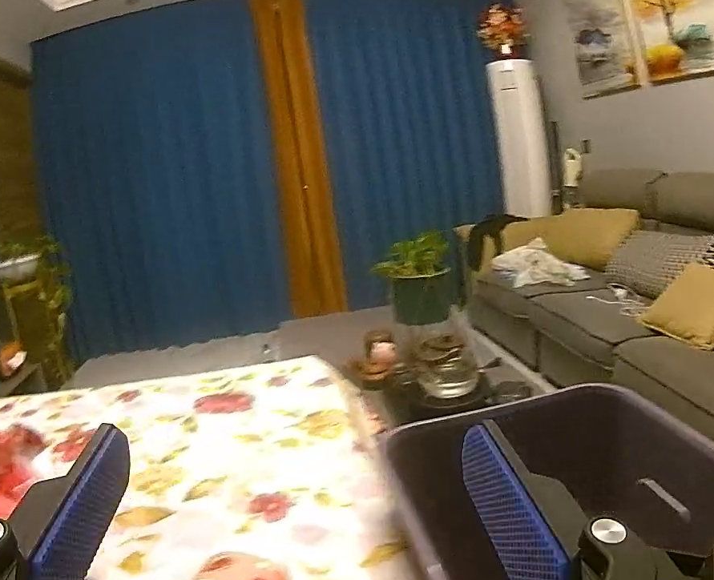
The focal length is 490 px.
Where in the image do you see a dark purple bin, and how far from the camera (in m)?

(618, 486), 0.37 m

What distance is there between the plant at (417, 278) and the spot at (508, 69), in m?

2.39

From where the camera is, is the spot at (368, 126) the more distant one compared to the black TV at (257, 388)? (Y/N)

not in view

